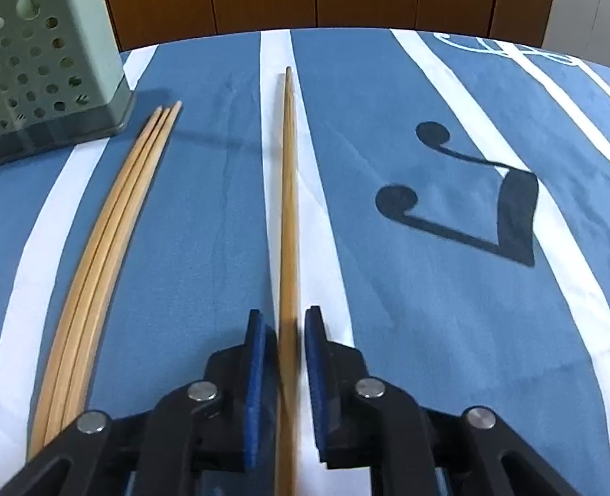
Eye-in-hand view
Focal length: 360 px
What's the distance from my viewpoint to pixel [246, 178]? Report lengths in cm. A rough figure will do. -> 18
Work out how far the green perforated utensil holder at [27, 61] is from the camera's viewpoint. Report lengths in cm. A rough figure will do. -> 15
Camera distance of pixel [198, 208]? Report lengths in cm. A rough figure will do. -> 17
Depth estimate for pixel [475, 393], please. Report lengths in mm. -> 115
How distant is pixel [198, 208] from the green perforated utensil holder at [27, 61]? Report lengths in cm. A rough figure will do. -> 15
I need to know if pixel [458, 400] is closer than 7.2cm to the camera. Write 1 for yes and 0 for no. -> 0
